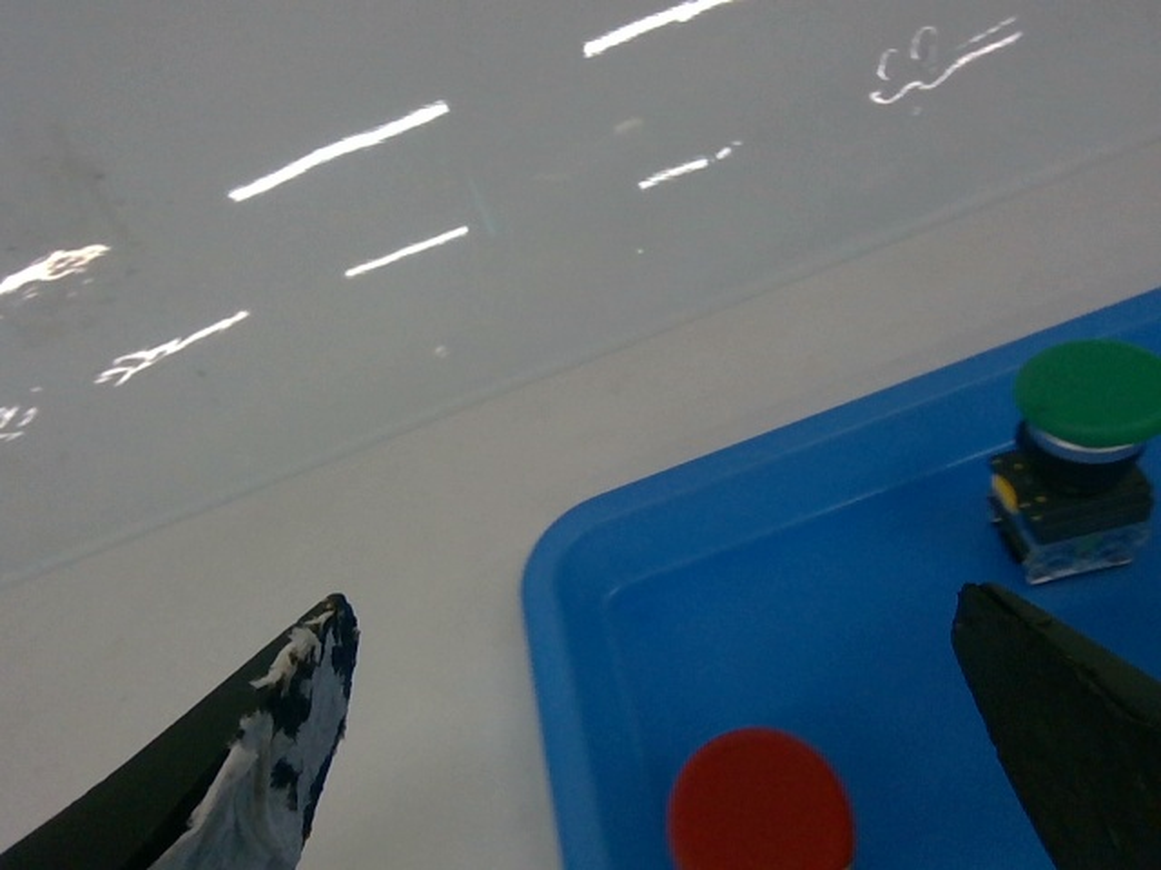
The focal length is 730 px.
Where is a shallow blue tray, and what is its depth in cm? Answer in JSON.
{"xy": [771, 580], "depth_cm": 27.3}
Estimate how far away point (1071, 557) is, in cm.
22.9
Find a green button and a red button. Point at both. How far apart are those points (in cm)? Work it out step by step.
Green button: pixel (1091, 394), depth: about 19.7 cm
Red button: pixel (759, 802), depth: about 15.3 cm
Offset across the image: about 13.5 cm
Depth offset = 19.7 - 15.3 = 4.4 cm
Straight-line distance = sqrt(offset across the image^2 + depth offset^2) = sqrt(13.5^2 + 4.4^2) = 14.2 cm
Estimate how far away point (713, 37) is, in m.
0.366
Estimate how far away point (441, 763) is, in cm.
26.5
